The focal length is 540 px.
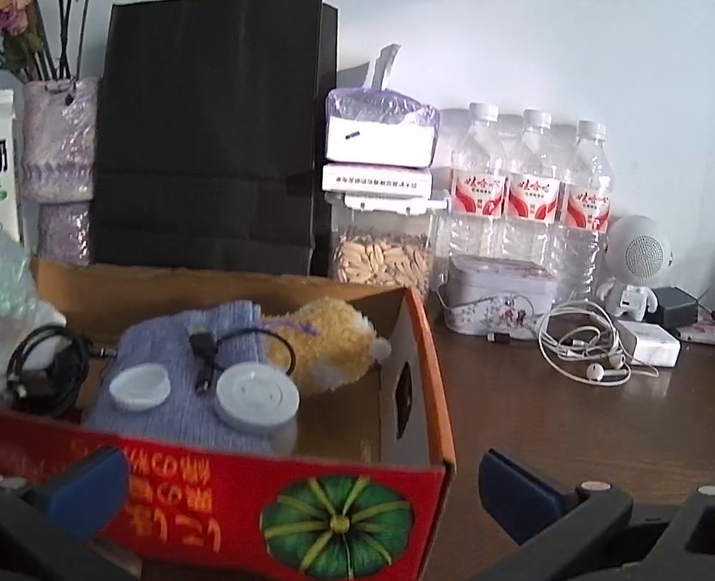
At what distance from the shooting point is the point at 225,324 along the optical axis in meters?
0.314

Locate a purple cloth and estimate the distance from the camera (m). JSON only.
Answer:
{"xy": [181, 380], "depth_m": 0.264}

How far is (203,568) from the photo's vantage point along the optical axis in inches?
8.10

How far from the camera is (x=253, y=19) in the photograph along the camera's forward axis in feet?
1.613

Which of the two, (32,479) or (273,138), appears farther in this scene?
(273,138)

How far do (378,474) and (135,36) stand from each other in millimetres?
536

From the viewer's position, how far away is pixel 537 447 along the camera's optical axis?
1.088 ft

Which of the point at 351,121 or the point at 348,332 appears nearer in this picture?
the point at 348,332

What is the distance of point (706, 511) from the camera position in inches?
2.88

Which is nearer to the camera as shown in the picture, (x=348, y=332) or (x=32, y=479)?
(x=32, y=479)

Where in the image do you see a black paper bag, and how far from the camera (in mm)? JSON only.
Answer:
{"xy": [210, 127], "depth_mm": 525}

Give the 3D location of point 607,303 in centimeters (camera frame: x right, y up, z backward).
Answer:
(29.8, -1.1, -59.3)

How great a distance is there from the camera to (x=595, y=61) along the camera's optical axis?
0.555 meters

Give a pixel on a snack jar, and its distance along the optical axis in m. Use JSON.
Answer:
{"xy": [381, 250], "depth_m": 0.526}

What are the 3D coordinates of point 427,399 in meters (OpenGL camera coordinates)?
(0.033, -0.050, -0.246)

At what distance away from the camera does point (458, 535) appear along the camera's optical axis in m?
0.247

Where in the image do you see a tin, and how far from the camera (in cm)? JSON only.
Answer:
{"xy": [500, 294], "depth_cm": 50.8}

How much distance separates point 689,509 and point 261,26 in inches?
21.09

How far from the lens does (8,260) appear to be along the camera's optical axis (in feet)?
0.799

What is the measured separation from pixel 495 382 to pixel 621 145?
1.183 feet

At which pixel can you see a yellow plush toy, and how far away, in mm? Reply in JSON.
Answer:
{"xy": [333, 345], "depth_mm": 317}

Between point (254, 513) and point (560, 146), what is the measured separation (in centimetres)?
52.7

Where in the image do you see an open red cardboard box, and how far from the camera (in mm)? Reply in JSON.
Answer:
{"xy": [232, 518], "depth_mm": 193}
